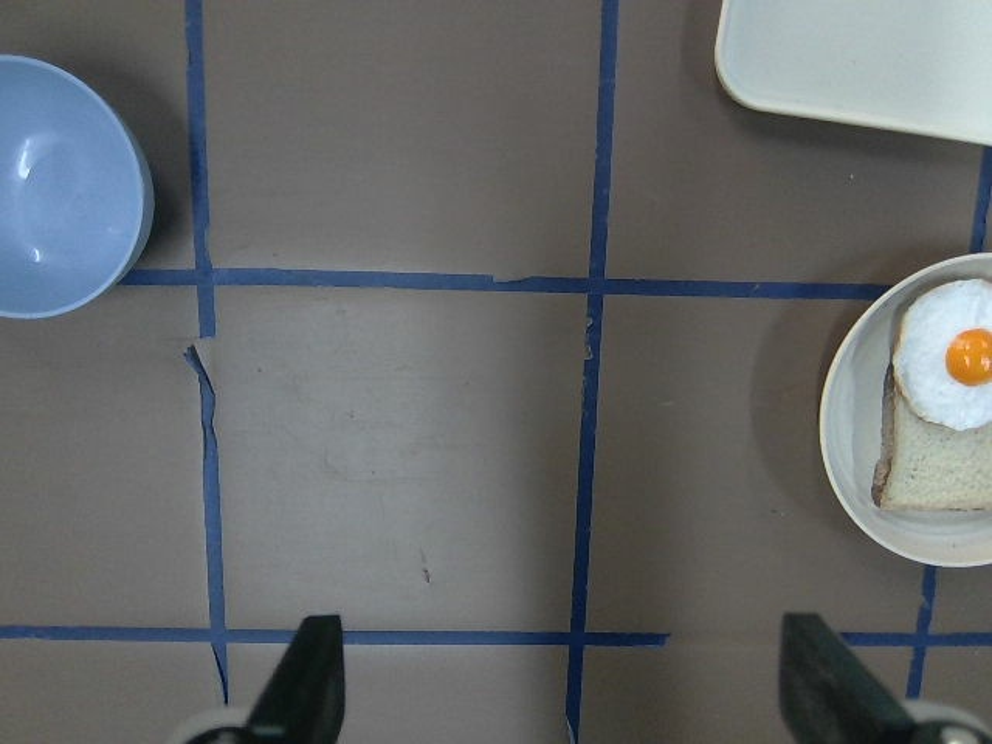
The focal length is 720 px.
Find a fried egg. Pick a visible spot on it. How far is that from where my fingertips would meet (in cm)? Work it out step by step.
Where the fingertips would meet: at (555, 632), depth ≈ 16.0 cm
Fried egg: at (941, 360), depth ≈ 43.5 cm
Forward = object depth − fingertip depth = 43.5 − 16.0 = 27.5 cm
Right of the fingertips ≈ 25.5 cm
Down from the fingertips ≈ -6.6 cm
Straight-line distance = √(forward² + right² + down²) = √(27.5² + 25.5² + (-6.6)²) = 38.1 cm
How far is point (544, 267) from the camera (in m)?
0.45
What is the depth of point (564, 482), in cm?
46.9
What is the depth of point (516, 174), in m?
0.43
